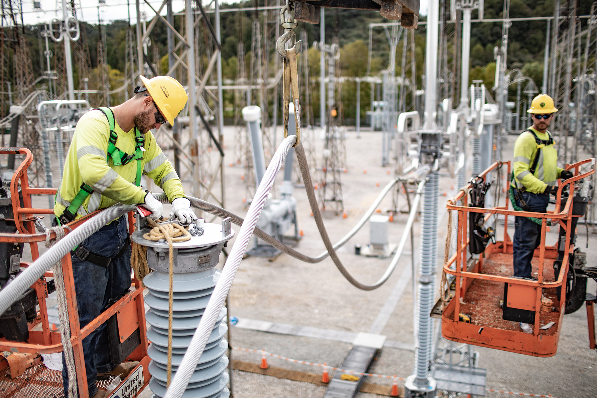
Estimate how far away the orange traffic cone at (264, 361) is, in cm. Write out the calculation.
Edges: (264, 350), (261, 369)
True span: about 30.1 cm
Apparent span = sqrt((264 - 261)^2 + (369 - 350)^2) = 19 px
Focal length: about 490 px
Distance = focal length * true span / apparent span = 490 * 30.1 / 19 = 776.3 cm
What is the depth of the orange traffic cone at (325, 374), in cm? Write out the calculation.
Edges: (325, 363), (323, 383)
True span: about 31.8 cm
Apparent span = sqrt((325 - 323)^2 + (383 - 363)^2) = 20 px
Distance = focal length * true span / apparent span = 490 * 31.8 / 20 = 779.1 cm
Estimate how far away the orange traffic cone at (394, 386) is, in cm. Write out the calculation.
Edges: (394, 375), (394, 396)
True span: about 32.0 cm
Apparent span = 396 - 375 = 21 px
Distance = focal length * true span / apparent span = 490 * 32.0 / 21 = 746.7 cm
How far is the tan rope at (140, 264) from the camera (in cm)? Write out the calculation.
Edges: (133, 241), (141, 281)
True span: about 26.9 cm
Apparent span = sqrt((141 - 133)^2 + (281 - 241)^2) = 41 px
Distance = focal length * true span / apparent span = 490 * 26.9 / 41 = 321.5 cm
